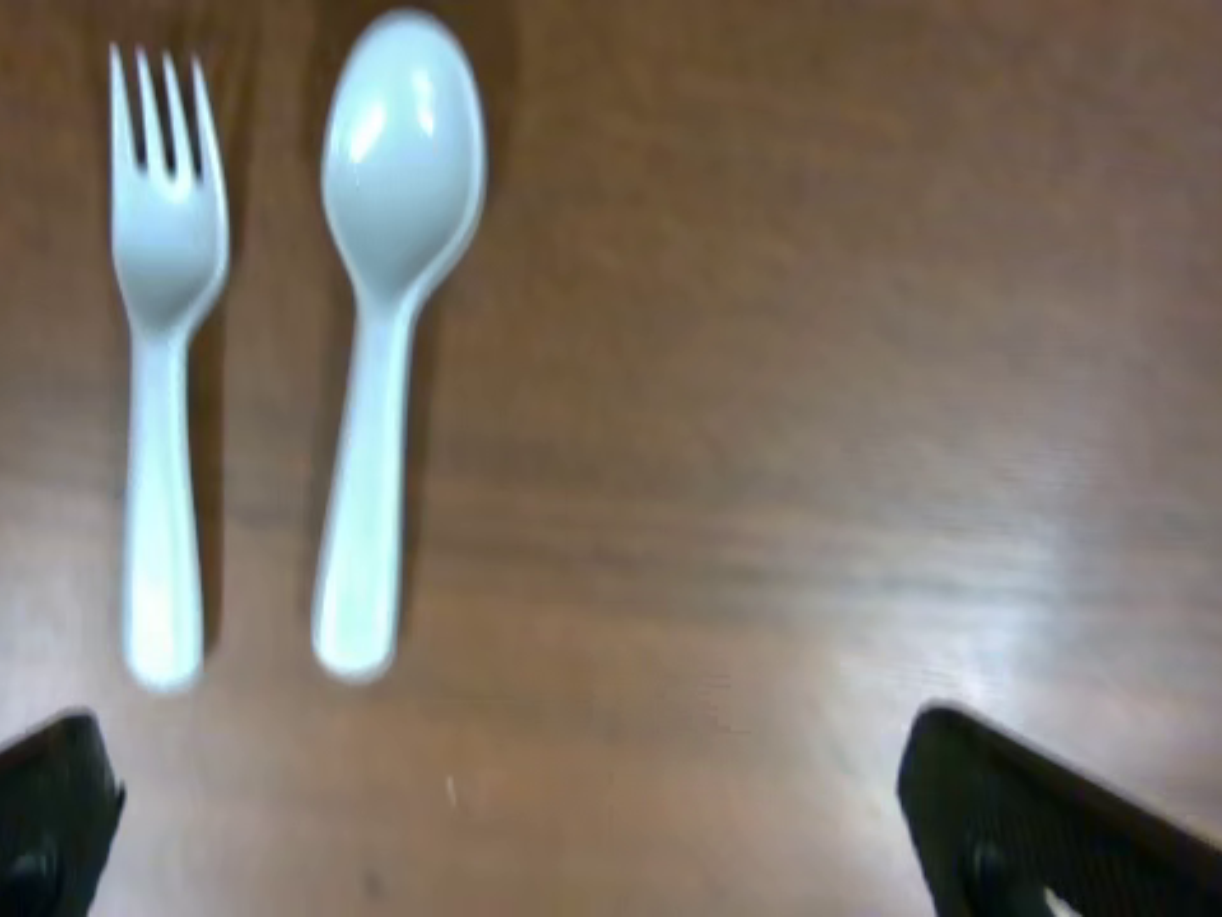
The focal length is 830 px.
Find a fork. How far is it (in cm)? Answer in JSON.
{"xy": [171, 238], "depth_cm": 18.2}
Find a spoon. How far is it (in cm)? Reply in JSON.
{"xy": [403, 151], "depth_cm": 17.2}
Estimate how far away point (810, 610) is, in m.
0.218
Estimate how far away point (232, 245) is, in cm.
18.7
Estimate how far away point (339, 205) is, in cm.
17.7
